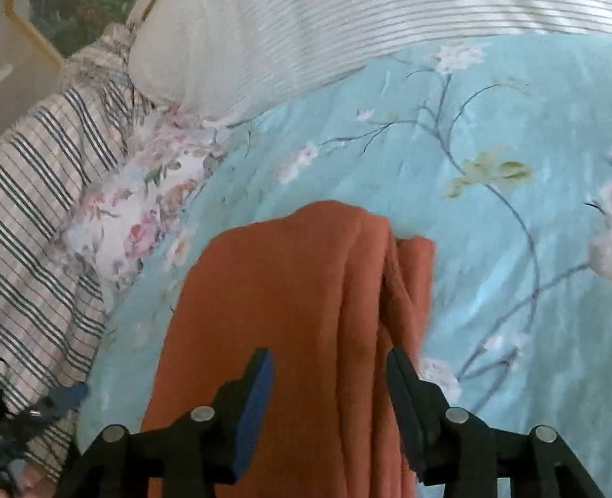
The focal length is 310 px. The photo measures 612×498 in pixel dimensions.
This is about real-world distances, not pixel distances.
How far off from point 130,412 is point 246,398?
0.344 m

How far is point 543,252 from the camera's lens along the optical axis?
0.504 ft

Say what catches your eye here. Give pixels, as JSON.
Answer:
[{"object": "plaid pillow", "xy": [17, 245]}]

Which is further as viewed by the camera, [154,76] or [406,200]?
[154,76]

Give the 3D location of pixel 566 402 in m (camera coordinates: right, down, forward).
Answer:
(0.127, 0.072, 0.098)

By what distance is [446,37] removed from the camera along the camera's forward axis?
292 mm

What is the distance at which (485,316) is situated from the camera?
0.521 feet

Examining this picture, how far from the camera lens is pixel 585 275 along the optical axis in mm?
127

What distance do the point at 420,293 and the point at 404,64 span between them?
0.304 metres

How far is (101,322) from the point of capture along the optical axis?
1.755ft

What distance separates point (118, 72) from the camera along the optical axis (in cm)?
58.8

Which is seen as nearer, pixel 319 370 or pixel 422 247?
pixel 319 370

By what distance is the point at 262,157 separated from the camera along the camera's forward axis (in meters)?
0.419

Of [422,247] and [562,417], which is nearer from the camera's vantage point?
[562,417]

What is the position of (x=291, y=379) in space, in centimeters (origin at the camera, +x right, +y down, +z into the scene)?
(-0.8, 6.5, 14.7)

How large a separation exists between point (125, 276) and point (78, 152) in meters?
0.311

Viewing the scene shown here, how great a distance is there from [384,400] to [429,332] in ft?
0.192

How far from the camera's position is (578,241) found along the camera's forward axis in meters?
0.138
